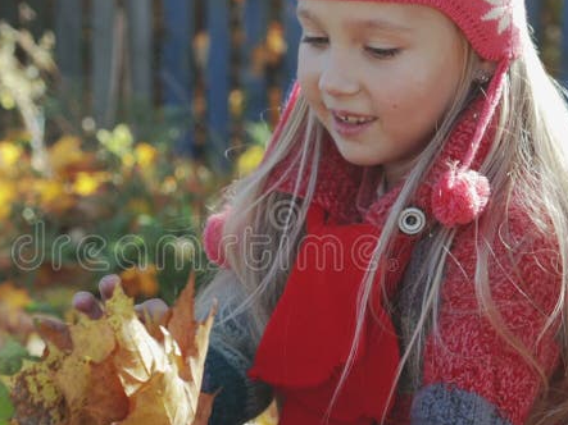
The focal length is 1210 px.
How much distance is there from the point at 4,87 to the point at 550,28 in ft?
8.38

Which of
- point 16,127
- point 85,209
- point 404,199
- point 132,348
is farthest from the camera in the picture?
point 16,127

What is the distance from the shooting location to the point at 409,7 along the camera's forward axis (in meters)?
1.71

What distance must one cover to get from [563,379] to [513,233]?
265 mm

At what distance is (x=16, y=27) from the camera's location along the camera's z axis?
222 inches

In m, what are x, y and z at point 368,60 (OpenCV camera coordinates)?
(0.12, -0.22, 1.73)

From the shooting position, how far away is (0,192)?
3381mm

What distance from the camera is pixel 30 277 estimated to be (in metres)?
3.11

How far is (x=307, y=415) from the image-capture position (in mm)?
1845

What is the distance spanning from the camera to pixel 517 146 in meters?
1.78

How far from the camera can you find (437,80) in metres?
1.75

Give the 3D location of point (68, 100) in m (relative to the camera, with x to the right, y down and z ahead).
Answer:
(-0.75, -0.39, 4.19)

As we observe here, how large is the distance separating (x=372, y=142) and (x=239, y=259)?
0.33 metres

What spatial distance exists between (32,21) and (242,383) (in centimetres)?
392

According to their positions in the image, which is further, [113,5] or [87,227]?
[113,5]

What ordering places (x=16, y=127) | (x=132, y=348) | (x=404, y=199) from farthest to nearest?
1. (x=16, y=127)
2. (x=404, y=199)
3. (x=132, y=348)

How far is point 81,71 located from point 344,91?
12.1 ft

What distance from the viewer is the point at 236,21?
5.01 meters

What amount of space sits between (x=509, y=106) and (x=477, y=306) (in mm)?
317

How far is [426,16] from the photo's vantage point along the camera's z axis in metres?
1.72

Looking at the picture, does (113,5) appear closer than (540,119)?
No

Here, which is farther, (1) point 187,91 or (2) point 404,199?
(1) point 187,91

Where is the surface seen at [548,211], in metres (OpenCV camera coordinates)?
(0.37, 0.00, 1.73)
